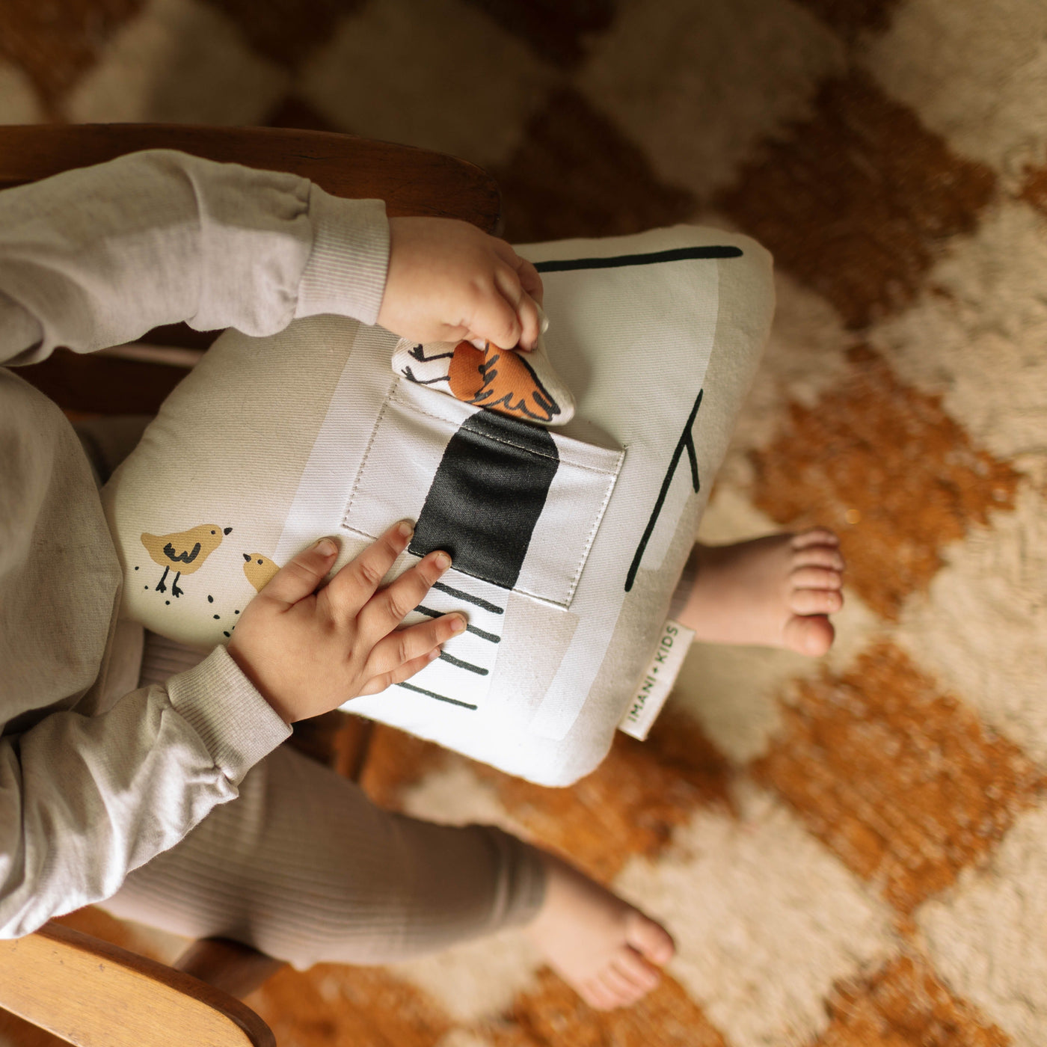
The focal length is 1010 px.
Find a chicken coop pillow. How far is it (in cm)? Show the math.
Pixel: (469, 488)
Endpoints: (123, 567), (731, 425)
Size in pixels = √((731 - 123)² + (567 - 425)²) = 624 px
Actual size ≈ 27.7 cm
Distance from the camera = focal length × actual size / size in pixels = 1010 × 27.7 / 624 = 44.8 cm
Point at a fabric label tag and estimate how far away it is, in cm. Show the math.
Pixel: (656, 680)
Endpoints: (631, 735), (683, 625)
Size in pixels = √((683 - 631)² + (735 - 625)²) = 122 px
Actual size ≈ 6.3 cm
Distance from the camera = focal length × actual size / size in pixels = 1010 × 6.3 / 122 = 52.2 cm
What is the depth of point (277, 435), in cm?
43.9
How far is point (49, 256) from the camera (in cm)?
39.8
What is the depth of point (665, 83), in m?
0.69
